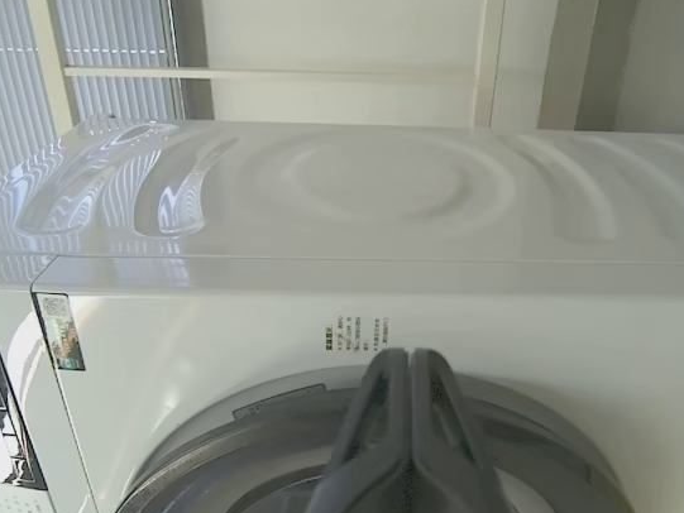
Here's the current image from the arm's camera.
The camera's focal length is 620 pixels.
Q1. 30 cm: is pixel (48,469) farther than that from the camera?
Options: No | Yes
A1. Yes

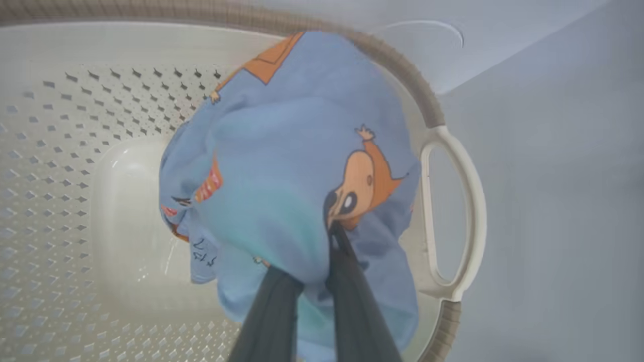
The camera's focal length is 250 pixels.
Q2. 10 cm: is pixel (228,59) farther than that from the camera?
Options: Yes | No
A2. Yes

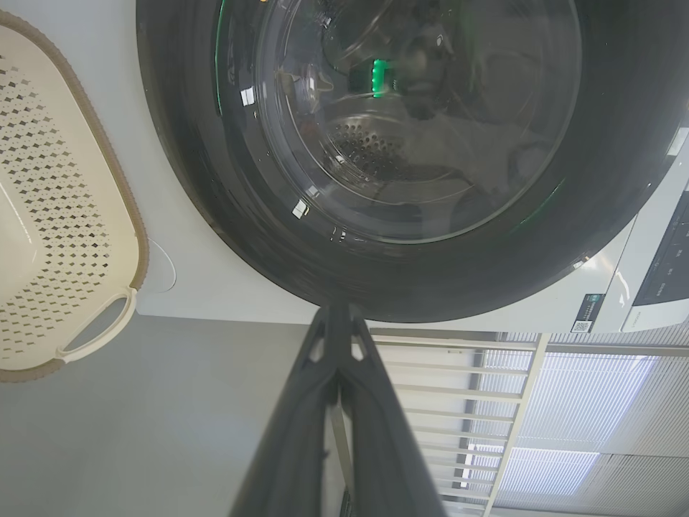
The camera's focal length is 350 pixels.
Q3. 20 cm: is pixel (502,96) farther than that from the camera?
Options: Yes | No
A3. Yes

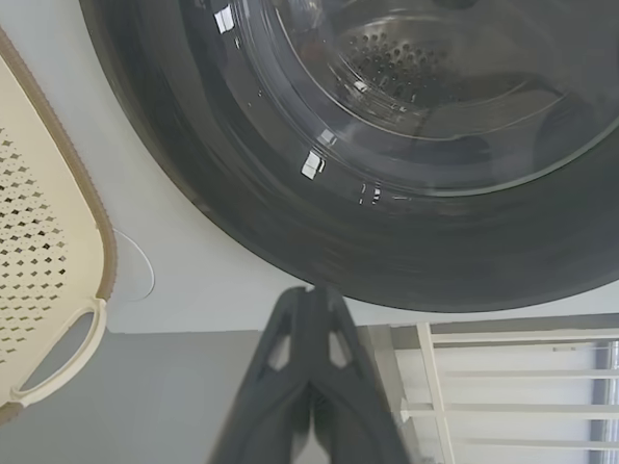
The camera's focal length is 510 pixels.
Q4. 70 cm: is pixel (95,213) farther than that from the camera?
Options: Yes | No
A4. No

